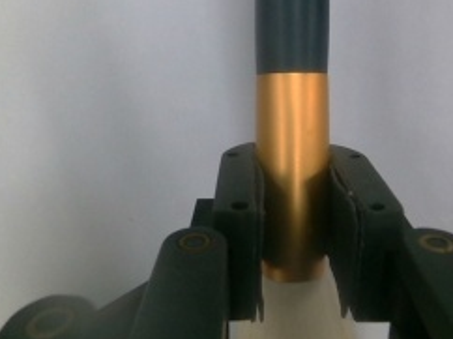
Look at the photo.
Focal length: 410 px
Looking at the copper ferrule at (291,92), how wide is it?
1.2 cm
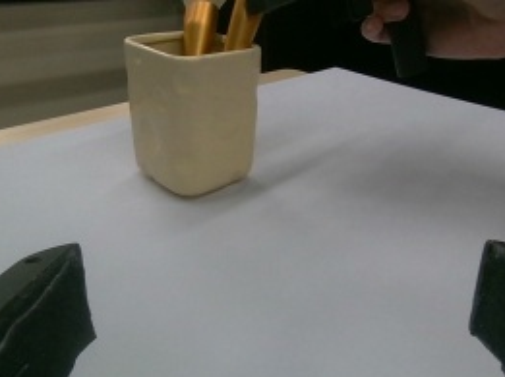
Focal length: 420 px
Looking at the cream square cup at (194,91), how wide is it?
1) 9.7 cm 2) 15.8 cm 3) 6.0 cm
1
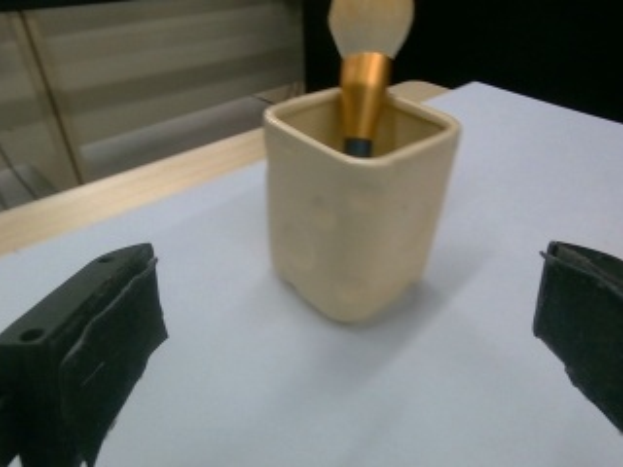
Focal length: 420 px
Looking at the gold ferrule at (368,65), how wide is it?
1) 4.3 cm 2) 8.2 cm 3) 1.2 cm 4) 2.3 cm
4
